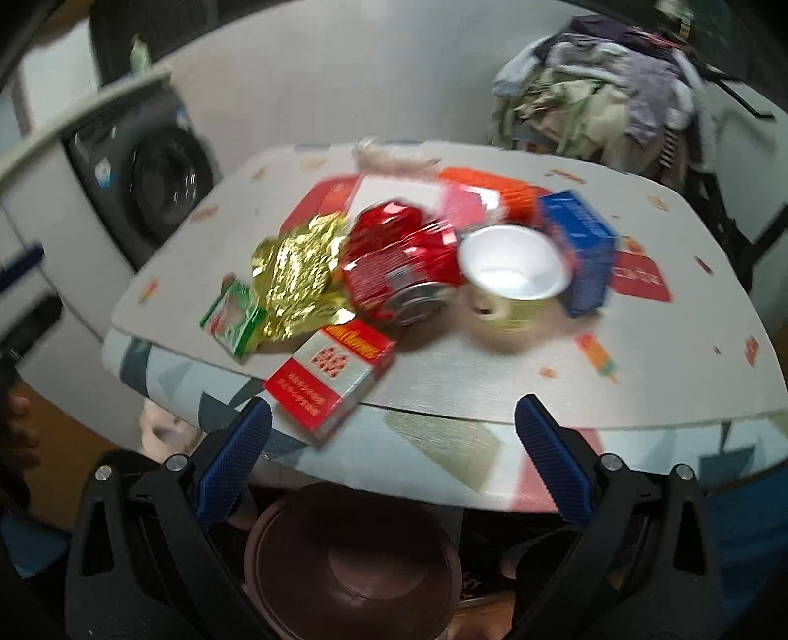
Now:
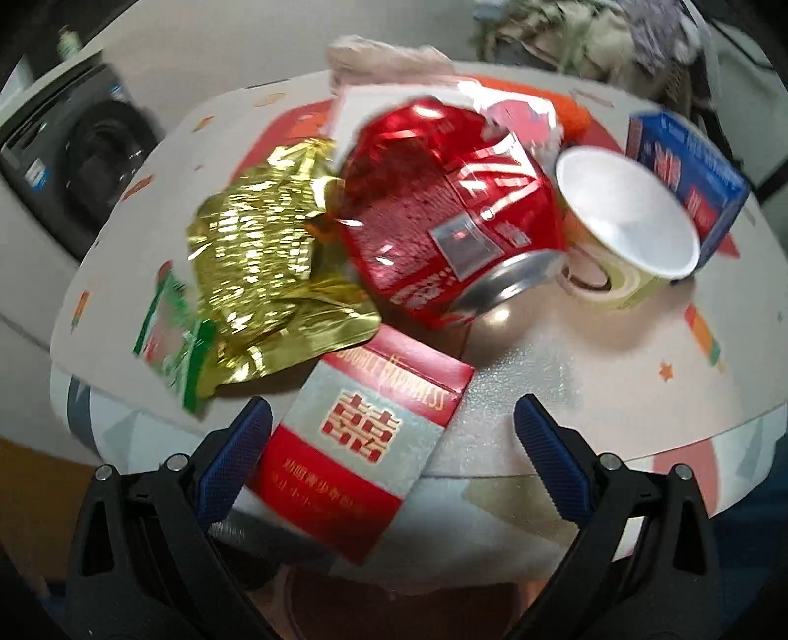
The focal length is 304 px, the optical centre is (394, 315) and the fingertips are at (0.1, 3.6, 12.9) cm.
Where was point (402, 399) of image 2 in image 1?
[353, 351]
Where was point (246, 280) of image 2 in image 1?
[287, 290]
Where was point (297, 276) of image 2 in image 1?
[316, 290]
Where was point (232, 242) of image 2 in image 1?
[282, 268]
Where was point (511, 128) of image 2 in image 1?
[455, 214]
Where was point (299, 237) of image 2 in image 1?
[321, 269]
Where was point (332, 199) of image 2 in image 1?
[341, 250]
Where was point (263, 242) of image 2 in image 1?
[300, 270]
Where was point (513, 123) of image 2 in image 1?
[462, 208]
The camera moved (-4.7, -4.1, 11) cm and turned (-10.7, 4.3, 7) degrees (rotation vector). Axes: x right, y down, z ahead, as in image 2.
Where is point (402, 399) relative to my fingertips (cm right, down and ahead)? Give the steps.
In image 1: (353, 351)
Lens distortion: small
Corrected for the turn = (353, 351) rotated by (10.7, -4.3, -7) degrees = (331, 300)
Parallax in y = 300 − 399 = -99 px
Pixels from centre = 300 − 315 = -15 px
Depth = (focal length × move down − pixels from centre × move ahead) / parallax = (304 × (-4.1) − (-15) × 11) / (-99) = (-1246.4 − (-165)) / (-99) = -1081.4 / (-99) = 10.9 cm
Right of the camera = (x − centre x) × depth / focal length = (402 − 394) × 10.9 / 304 = 0.3 cm
Down from the camera = (y − centre y) × depth / focal length = (399 − 315) × 10.9 / 304 = 3.0 cm
From the fingertips = (right, down, depth) − fingertips = (0.3, 3.0, 10.9) − (0.1, 3.6, 12.9) = (0.2, -0.6, -2.0) cm
Would the fingertips close on that exact spot? maybe
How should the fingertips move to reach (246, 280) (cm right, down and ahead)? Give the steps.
In image 1: (287, 290)
Lens distortion: small
Corrected for the turn = (287, 290) rotated by (10.7, -4.3, -7) degrees = (251, 245)
Parallax in y = 245 − 280 = -35 px
Pixels from centre = 245 − 315 = -70 px
Depth = (focal length × move down − pixels from centre × move ahead) / parallax = (304 × (-4.1) − (-70) × 11) / (-35) = (-1246.4 − (-770)) / (-35) = -476.4 / (-35) = 13.6 cm
Right of the camera ≈ -7.2 cm
Down from the camera ≈ -1.7 cm
From the fingertips = (right, down, depth) − fingertips = (-7.2, -1.7, 13.6) − (0.1, 3.6, 12.9) = (-7.3, -5.3, 0.7) cm
Would the fingertips close on that exact spot? no
